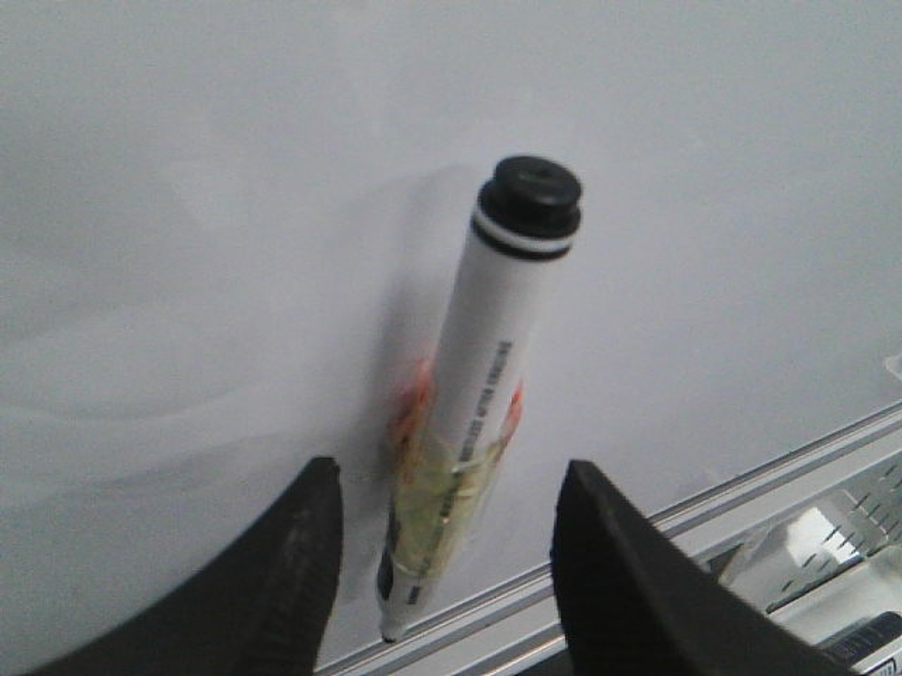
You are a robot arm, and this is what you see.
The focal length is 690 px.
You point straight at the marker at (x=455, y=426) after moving 0.1 cm to the right and 0.8 cm up.
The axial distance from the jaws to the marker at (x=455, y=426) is 1.4 cm.
